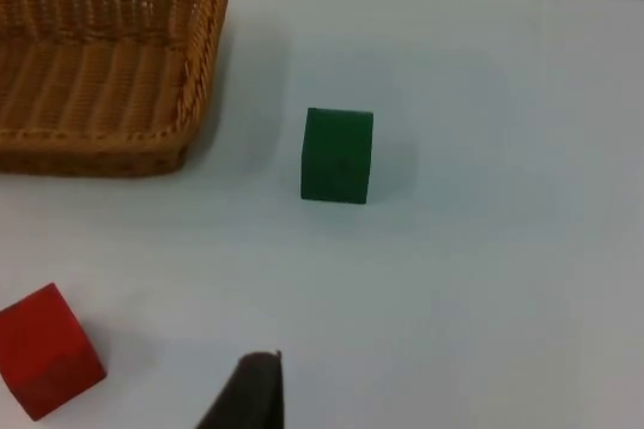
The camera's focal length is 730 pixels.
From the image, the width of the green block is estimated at 4.7cm.
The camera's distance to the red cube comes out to 40.9cm.
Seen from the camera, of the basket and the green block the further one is the basket.
